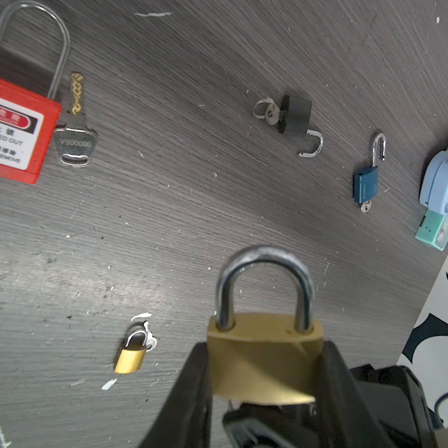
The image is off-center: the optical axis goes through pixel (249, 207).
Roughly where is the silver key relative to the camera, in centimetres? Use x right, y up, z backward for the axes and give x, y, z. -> (-11.7, 3.5, -17.8)
